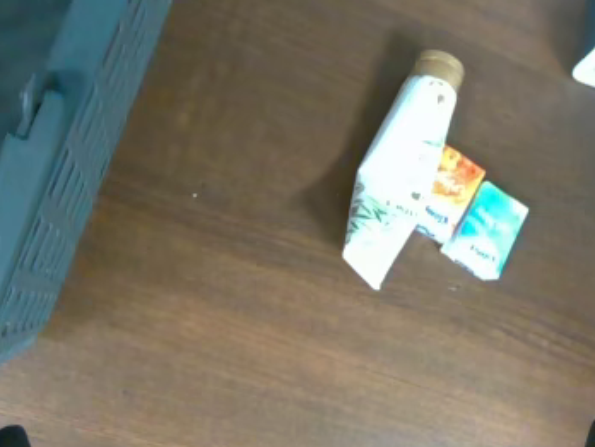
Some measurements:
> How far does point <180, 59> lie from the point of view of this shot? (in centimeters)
Approx. 50 cm.
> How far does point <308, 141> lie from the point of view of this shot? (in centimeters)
Approx. 50 cm.
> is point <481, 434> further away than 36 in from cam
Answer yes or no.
No.
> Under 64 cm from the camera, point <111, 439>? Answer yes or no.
Yes.
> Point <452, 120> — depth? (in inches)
Approx. 21 in.
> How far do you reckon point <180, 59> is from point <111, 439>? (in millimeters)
Approx. 322 mm.
